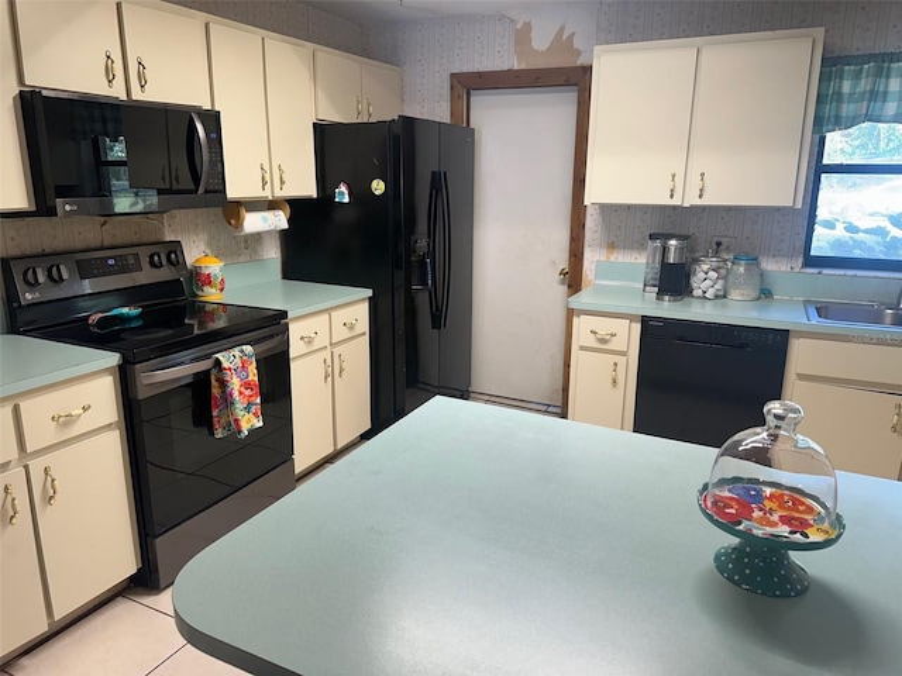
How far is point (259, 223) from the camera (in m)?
3.092
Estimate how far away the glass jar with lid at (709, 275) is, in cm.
313.3
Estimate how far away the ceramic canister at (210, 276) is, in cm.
292.2
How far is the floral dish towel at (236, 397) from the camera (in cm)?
235.4
